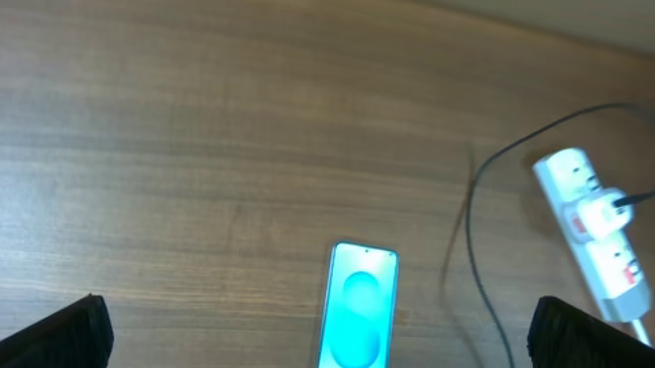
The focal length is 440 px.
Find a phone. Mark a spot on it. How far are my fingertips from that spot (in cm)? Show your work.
Where the fingertips would meet: pixel (321, 319), depth: about 9.5 cm
Phone: pixel (365, 265), depth: about 44.5 cm
Ahead = object depth - fingertip depth = 44.5 - 9.5 = 35.0 cm
Right of the fingertips: about 4.2 cm
Down from the fingertips: about 6.8 cm
Distance = sqrt(ahead^2 + right^2 + down^2) = sqrt(35.0^2 + 4.2^2 + 6.8^2) = 35.9 cm
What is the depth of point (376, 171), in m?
0.485
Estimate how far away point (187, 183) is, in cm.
43.1
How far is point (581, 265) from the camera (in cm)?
51.5
